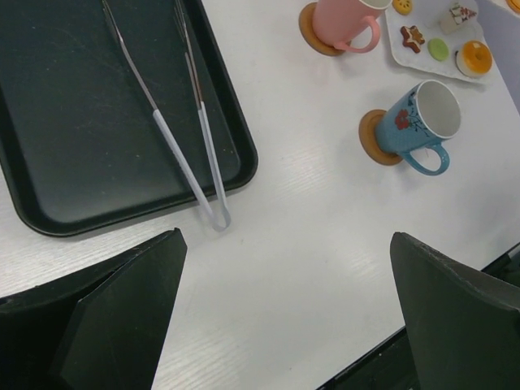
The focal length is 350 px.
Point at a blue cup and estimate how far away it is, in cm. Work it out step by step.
Position in the image: (420, 122)
Opposite edges: (404, 159), (446, 86)
Size in pixels = sqrt((446 - 404)^2 + (159 - 86)^2) = 84 px
Real size: about 11.1 cm
Distance = focal length * real size / size in pixels = 350 * 11.1 / 84 = 46.2 cm
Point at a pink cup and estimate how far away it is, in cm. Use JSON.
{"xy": [344, 16], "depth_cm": 46.7}
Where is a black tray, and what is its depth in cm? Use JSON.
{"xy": [93, 172], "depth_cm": 36.2}
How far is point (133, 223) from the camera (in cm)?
36.9
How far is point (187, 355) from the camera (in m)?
0.362
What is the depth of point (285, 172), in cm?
45.8
